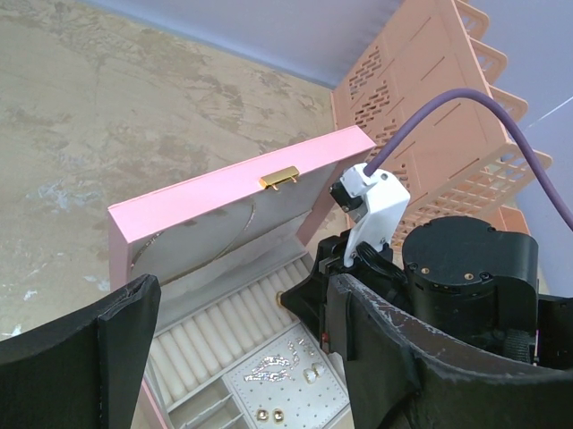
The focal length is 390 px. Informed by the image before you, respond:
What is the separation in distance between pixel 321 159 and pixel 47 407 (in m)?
0.253

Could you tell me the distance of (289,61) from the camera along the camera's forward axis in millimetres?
743

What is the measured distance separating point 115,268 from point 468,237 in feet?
0.724

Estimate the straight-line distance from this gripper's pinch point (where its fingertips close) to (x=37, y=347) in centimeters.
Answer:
8.2

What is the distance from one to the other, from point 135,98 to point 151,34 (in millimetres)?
147

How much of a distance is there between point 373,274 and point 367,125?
1.230 feet

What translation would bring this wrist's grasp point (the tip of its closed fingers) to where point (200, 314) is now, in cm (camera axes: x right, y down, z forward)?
(-7.3, 7.4, 23.5)

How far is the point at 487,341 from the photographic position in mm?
227

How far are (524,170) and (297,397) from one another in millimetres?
351

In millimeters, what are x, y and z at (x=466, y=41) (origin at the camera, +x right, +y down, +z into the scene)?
(213, -204, 462)

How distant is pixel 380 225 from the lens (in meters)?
0.305

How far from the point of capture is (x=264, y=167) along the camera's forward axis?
0.271m

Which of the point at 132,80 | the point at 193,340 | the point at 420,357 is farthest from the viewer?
the point at 132,80

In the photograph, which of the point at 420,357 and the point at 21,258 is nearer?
the point at 420,357

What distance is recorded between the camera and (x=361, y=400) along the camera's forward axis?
0.368 feet

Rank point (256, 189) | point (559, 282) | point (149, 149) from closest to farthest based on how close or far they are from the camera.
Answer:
point (256, 189), point (149, 149), point (559, 282)

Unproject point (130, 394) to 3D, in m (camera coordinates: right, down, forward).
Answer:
(-0.048, 0.055, 0.114)

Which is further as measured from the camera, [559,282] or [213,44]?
[559,282]

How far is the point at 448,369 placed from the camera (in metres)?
0.063

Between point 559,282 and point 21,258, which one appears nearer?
point 21,258

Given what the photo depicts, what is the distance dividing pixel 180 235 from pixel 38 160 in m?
0.286

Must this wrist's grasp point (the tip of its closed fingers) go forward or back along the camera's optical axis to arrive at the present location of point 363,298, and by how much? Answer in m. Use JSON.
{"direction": "back", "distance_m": 0.031}

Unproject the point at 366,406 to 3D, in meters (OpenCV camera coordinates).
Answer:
(0.022, 0.053, 0.107)

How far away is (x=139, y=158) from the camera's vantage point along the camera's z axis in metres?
0.508

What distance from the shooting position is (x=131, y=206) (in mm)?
219

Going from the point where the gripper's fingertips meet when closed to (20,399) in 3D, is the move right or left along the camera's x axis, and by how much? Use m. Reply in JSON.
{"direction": "left", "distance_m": 0.030}

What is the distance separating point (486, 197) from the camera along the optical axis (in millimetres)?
494
